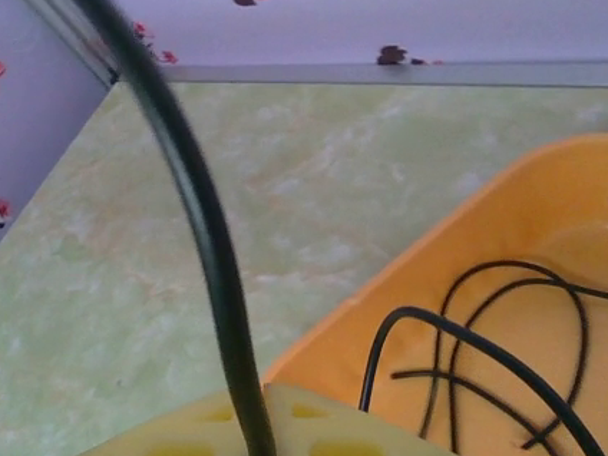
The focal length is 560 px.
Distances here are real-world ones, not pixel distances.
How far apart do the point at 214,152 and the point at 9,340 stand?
0.815 ft

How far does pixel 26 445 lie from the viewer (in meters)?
0.407

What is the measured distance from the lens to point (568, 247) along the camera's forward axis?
0.317 metres

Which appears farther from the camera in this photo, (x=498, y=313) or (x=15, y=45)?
(x=15, y=45)

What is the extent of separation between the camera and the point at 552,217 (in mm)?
311

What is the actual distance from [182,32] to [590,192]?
0.441 meters

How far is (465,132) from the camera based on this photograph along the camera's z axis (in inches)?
15.55

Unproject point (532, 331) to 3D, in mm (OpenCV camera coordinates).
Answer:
(117, 53, 303)

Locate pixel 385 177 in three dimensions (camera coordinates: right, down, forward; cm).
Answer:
(5.7, -3.7, 40.4)

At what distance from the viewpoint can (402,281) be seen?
289 millimetres

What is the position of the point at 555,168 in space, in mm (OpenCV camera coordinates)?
(125, -30, 289)

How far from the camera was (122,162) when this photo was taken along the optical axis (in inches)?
21.86

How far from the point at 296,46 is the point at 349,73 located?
62 millimetres

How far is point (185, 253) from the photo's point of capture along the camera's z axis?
446mm

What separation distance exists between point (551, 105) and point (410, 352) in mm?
191

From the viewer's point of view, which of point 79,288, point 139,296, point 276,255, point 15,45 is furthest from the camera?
point 15,45

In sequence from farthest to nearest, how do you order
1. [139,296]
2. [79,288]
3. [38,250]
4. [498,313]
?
[38,250]
[79,288]
[139,296]
[498,313]

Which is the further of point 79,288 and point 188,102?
point 188,102

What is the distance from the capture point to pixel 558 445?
0.272 meters

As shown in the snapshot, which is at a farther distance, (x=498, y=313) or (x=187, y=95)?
(x=187, y=95)

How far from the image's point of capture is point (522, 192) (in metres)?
0.293

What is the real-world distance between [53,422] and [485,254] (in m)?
0.327

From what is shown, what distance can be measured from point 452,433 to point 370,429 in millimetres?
236
